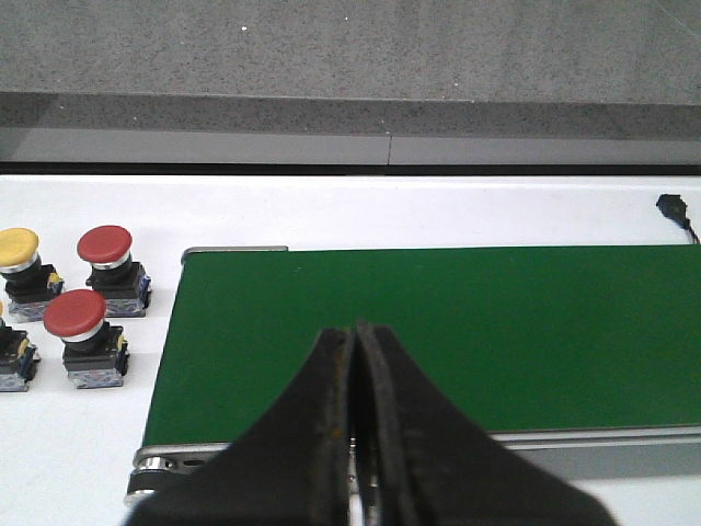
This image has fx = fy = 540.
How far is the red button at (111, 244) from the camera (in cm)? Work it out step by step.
Real size ~ 3.7 cm
Edges: (78, 244), (130, 244)
Apparent size = 130 - 78 = 52 px
Distance = focal length * real size / apparent size = 540 * 3.7 / 52 = 38.4 cm
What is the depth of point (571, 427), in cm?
31.8
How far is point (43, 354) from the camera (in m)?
0.414
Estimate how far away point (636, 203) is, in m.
0.576
